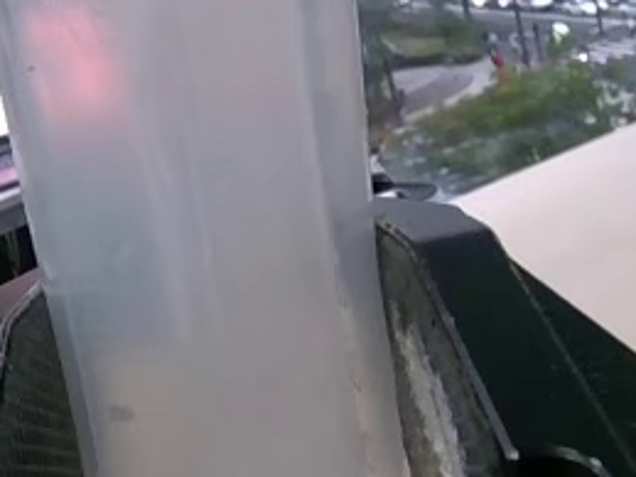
From where the picture was taken, the syringe barrel at (200,215) is about 82mm away.
From where the picture was taken, the point at (303,40) is about 83mm away.
From where the picture was taken, the point at (236,74) is about 81mm away.
From where the picture was taken, the point at (327,406) is about 90mm away.
From where the picture was taken, the point at (224,148) is about 82mm away.
From where the picture was taken, the point at (588,370) is about 71mm away.
